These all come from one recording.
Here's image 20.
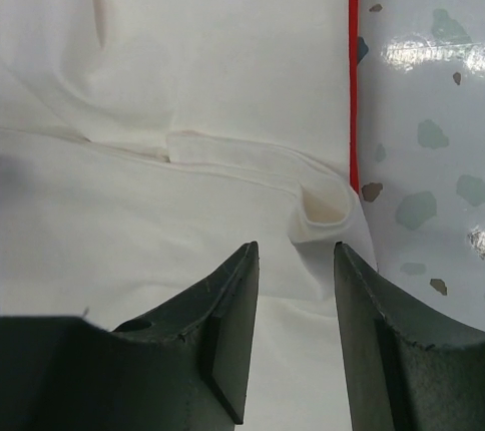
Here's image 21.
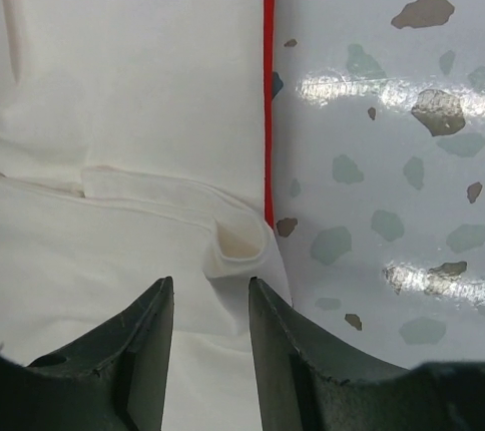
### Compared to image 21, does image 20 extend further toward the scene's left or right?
left

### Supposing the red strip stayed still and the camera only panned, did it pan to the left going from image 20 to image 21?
no

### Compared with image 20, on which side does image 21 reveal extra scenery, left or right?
right

